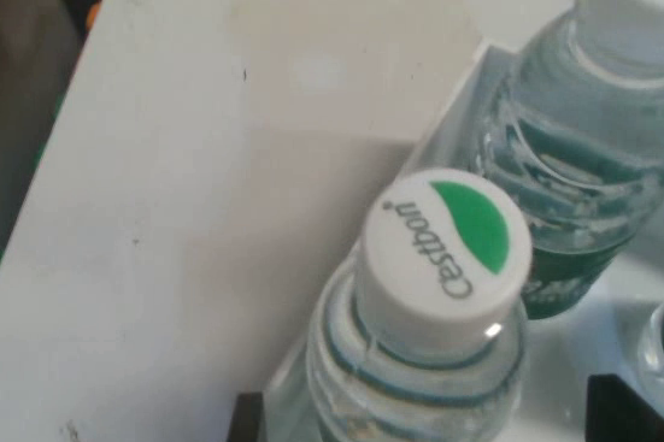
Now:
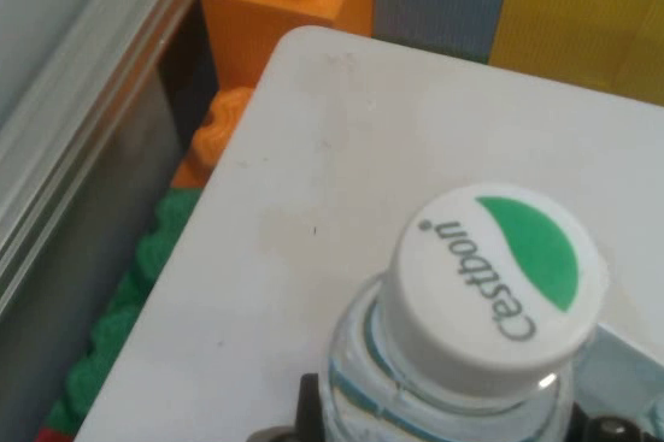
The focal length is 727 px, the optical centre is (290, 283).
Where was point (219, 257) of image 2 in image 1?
[118, 129]
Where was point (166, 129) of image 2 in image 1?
[58, 26]
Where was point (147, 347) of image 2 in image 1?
[34, 262]
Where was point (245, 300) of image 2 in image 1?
[161, 181]
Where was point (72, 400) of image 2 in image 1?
out of view
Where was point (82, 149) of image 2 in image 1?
out of view
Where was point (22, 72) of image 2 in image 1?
out of view
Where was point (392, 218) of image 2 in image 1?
[343, 46]
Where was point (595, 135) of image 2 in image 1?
out of view
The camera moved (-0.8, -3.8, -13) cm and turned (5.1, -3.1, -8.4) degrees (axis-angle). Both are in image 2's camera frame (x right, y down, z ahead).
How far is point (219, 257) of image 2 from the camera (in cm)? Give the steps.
Same point in image 1: (118, 129)
Lens distortion: small
With the camera's turn undone = (118, 129) rotated by (-5.1, 3.1, 8.4) degrees = (180, 177)
Shift in y = 177 - 257 = -80 px
Pixels from centre = 177 - 283 = -106 px
Depth = (focal length * move down - pixels from centre * move ahead) / shift = (727 * (-3.8) - (-106) * (-13)) / (-80) = (-2762.6 - 1378) / (-80) = -4140.6 / (-80) = 51.8 cm
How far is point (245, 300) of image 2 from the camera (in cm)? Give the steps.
Same point in image 1: (161, 181)
Lens distortion: small
With the camera's turn undone = (161, 181) rotated by (-5.1, 3.1, 8.4) degrees = (213, 232)
Shift in y = 232 - 300 = -68 px
Pixels from centre = 232 - 283 = -51 px
Depth = (focal length * move down - pixels from centre * move ahead) / shift = (727 * (-3.8) - (-51) * (-13)) / (-68) = (-2762.6 - 663) / (-68) = -3425.6 / (-68) = 50.4 cm
